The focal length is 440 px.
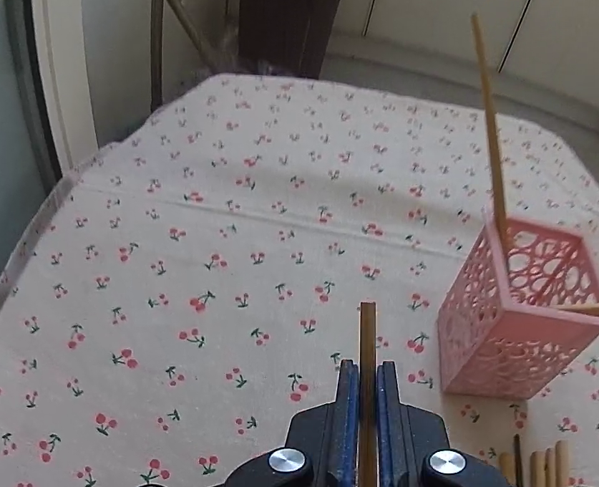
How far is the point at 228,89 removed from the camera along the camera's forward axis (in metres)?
0.497

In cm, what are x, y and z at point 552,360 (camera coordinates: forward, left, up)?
(22.3, -14.8, -6.9)

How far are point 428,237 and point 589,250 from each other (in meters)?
0.150

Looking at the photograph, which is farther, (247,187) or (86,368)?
(247,187)

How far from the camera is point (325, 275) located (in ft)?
1.059

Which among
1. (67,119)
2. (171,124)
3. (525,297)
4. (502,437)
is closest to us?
(502,437)

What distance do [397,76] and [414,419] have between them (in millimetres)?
1213

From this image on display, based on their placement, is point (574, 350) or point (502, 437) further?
point (502, 437)

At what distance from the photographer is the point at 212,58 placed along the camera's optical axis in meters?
0.608

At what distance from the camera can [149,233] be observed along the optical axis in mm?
331

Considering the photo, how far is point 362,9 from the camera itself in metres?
1.065

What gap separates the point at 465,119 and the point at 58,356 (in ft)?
1.621

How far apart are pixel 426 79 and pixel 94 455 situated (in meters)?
1.225

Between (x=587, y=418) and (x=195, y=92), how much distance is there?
20.04 inches

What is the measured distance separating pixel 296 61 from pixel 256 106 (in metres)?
0.536

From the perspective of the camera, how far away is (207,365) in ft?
0.866

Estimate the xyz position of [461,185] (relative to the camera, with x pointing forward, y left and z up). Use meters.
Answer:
(0.406, -0.155, 0.058)

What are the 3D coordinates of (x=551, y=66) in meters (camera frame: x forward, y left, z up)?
(1.058, -0.709, 0.533)

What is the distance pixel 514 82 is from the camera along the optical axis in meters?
1.130

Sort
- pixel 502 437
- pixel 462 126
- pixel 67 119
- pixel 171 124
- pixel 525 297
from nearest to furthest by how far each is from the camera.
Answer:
1. pixel 502 437
2. pixel 525 297
3. pixel 67 119
4. pixel 171 124
5. pixel 462 126

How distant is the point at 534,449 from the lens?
238 millimetres

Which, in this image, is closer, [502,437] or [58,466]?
[58,466]

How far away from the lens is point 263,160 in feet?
1.307
